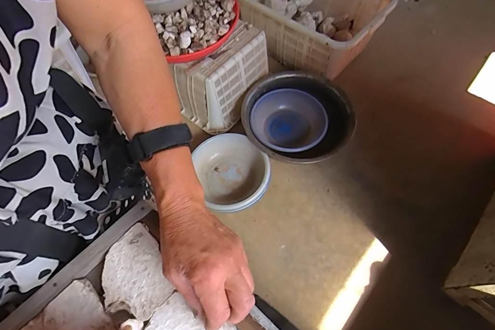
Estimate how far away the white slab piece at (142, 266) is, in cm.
32.0
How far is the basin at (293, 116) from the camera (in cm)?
122.7
